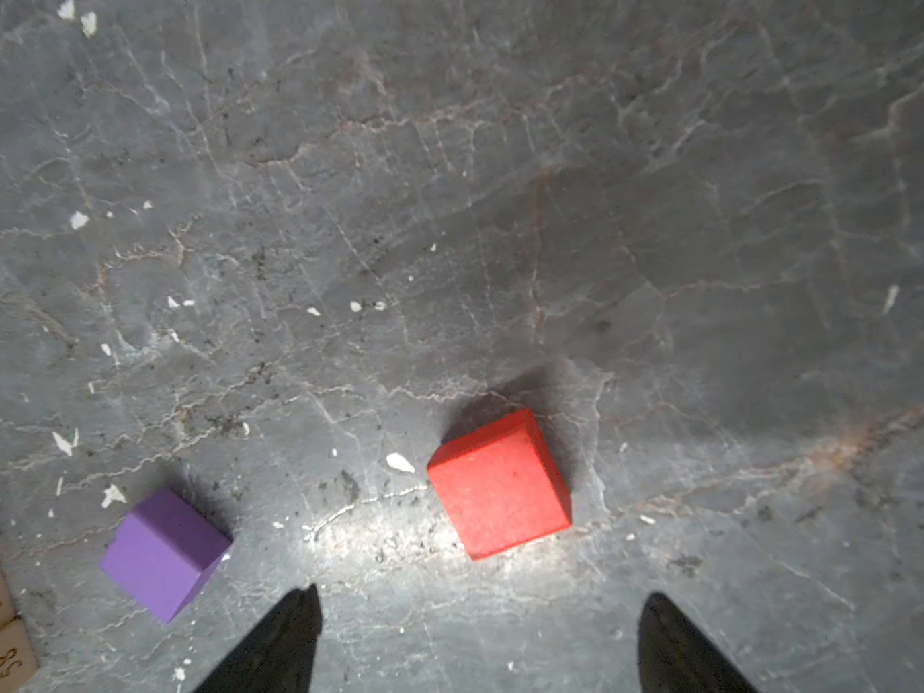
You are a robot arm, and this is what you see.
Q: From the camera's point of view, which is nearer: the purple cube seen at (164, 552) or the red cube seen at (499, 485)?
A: red cube
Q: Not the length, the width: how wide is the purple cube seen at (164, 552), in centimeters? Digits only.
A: 3.2
